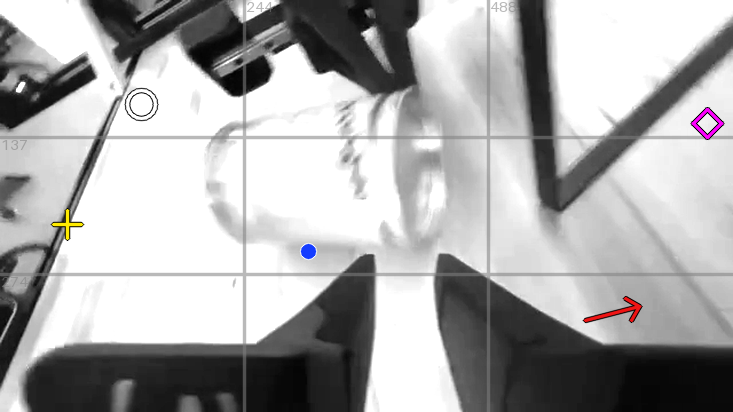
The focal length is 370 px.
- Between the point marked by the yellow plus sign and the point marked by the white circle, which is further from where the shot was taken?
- the point marked by the white circle
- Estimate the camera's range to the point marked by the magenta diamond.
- 0.154 metres
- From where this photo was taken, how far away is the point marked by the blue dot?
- 0.209 metres
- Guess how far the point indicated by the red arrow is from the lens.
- 0.131 metres
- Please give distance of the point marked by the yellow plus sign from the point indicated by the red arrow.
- 0.444 metres
